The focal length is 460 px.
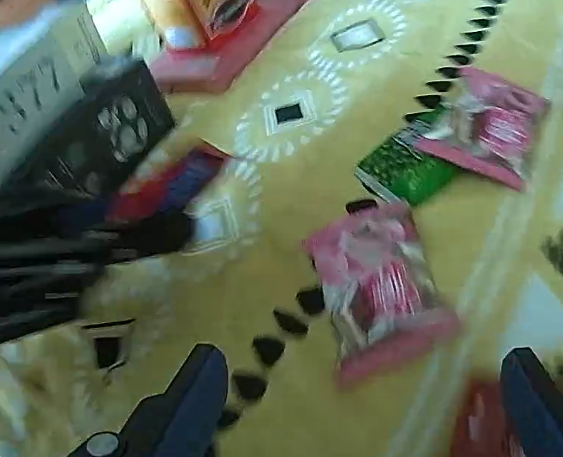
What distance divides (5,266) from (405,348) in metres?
0.154

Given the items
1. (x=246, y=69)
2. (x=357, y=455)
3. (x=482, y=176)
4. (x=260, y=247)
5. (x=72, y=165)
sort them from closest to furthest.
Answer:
(x=357, y=455)
(x=482, y=176)
(x=260, y=247)
(x=72, y=165)
(x=246, y=69)

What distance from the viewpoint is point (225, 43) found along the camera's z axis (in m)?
0.395

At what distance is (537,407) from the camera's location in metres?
0.080

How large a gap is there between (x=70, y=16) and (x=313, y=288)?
10.03 inches

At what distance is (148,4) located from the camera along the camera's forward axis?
38.3 centimetres

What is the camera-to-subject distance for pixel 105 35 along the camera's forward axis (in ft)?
2.013

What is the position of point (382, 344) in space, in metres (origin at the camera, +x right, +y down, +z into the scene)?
(0.041, 0.048, 0.180)

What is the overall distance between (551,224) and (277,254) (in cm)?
13.7

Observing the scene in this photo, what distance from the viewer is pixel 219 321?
0.224 metres

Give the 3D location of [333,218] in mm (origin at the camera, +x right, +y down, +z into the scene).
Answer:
(27, -5, 236)

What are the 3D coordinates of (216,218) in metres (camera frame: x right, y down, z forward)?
(-0.039, -0.006, 0.272)

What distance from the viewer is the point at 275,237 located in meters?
0.245

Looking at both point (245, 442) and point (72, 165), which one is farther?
point (72, 165)

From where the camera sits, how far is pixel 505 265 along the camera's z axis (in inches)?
7.05

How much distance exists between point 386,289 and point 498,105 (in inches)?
4.81

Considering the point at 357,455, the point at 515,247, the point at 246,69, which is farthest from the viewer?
the point at 246,69

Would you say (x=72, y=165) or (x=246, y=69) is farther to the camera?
(x=246, y=69)

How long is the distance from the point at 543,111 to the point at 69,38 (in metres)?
0.316

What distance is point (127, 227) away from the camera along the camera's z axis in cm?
17.4

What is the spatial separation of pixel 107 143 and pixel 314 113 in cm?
15.4

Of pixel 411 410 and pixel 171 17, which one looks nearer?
pixel 411 410

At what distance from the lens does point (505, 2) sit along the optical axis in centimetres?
30.6
